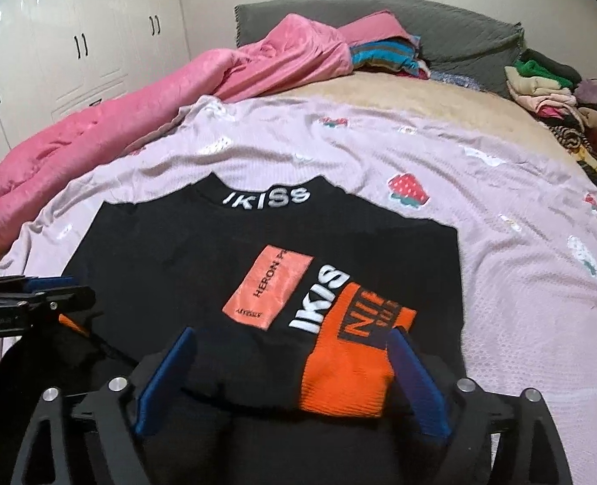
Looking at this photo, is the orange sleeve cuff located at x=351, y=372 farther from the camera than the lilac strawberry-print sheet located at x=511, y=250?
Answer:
Nope.
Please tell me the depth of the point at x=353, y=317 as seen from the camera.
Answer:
16.0 cm.
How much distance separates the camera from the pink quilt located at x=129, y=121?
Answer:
49.4 cm.
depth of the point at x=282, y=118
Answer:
47.7 cm.
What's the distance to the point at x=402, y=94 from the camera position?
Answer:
81.1 cm.
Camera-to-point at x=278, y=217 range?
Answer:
25.2 cm.
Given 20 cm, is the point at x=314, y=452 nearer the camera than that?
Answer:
Yep.
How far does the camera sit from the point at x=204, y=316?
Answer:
17.4 cm.
